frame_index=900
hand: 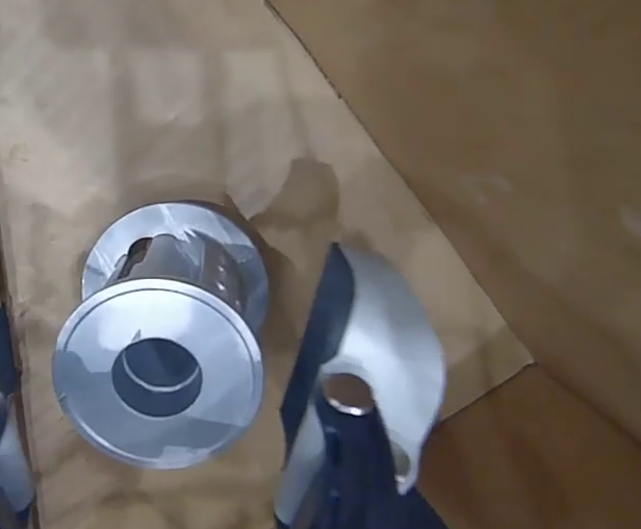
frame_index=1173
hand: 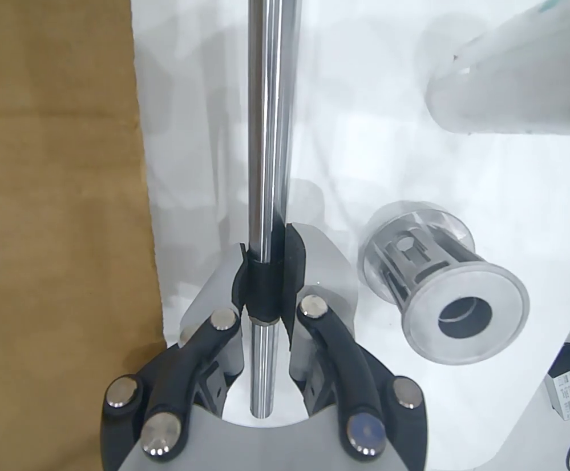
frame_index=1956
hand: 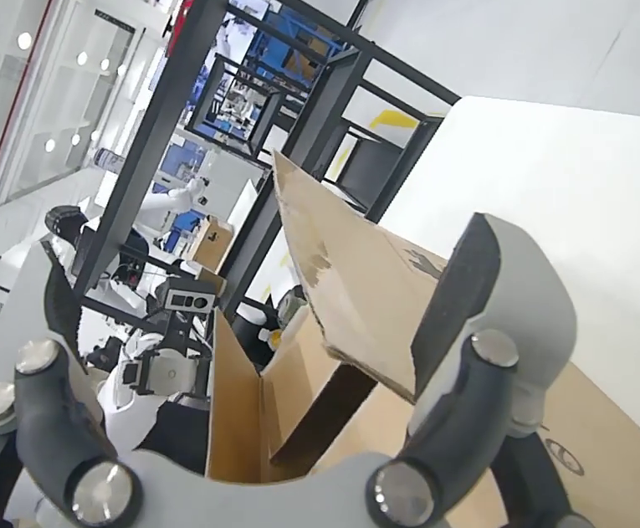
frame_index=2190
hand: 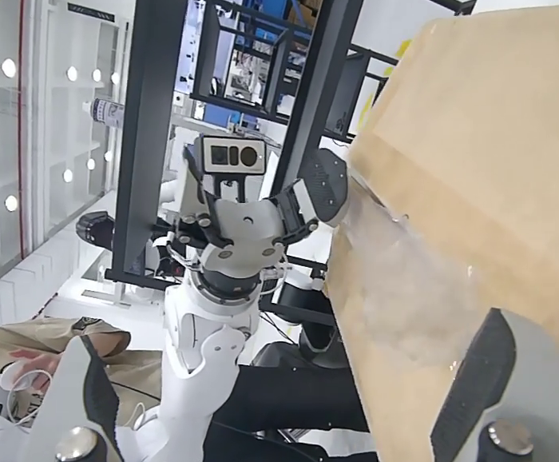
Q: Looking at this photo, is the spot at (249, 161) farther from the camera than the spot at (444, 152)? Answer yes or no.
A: Yes.
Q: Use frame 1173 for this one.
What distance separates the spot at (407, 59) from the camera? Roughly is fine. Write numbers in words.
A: Thirteen centimetres.
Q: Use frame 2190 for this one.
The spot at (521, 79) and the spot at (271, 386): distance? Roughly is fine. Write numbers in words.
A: Seventy-seven centimetres.
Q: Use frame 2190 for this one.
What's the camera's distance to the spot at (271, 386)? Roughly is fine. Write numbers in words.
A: Eighty-two centimetres.
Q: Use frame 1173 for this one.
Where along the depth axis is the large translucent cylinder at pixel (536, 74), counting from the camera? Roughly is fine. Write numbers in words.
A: Seven centimetres.
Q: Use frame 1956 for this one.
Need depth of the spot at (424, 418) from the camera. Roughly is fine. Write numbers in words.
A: Eight centimetres.
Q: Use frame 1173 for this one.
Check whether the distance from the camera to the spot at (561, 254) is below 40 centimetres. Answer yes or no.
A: Yes.
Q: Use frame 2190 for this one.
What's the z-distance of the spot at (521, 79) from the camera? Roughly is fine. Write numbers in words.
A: Eighteen centimetres.
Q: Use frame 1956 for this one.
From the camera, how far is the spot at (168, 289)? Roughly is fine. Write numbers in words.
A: Forty-nine centimetres.
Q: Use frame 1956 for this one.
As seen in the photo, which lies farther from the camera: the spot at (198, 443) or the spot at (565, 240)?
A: The spot at (198, 443).
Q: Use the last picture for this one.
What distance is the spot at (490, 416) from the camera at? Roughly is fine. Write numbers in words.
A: Seven centimetres.
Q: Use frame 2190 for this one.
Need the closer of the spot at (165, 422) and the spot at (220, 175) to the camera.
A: The spot at (220, 175).
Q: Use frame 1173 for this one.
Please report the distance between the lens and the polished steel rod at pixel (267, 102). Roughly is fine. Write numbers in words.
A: Nine centimetres.
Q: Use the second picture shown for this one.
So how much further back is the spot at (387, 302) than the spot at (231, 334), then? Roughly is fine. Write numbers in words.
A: Ten centimetres.
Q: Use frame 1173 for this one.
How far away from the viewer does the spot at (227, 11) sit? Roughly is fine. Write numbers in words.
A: Thirteen centimetres.
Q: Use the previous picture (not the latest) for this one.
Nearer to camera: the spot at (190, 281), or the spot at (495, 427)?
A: The spot at (495, 427).
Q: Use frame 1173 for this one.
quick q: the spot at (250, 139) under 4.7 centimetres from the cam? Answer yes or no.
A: No.
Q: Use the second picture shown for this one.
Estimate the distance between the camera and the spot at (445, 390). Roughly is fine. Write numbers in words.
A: Twenty centimetres.
